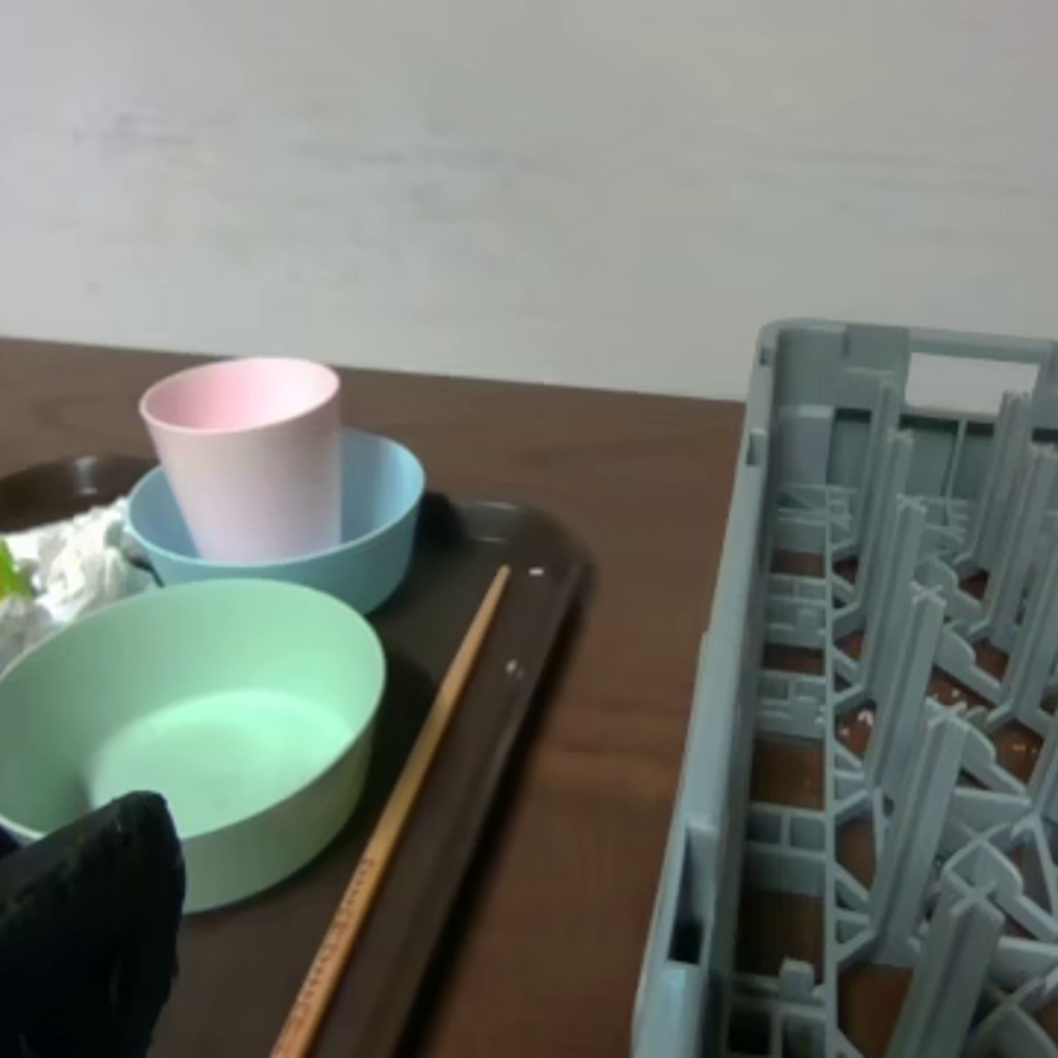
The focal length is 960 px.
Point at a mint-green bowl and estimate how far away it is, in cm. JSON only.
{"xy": [198, 695], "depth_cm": 33.9}
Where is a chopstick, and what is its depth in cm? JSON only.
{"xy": [354, 909], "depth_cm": 27.4}
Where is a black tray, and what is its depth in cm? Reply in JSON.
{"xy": [248, 941], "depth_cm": 26.5}
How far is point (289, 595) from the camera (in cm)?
33.4
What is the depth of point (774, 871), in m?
0.279
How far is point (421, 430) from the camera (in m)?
0.562
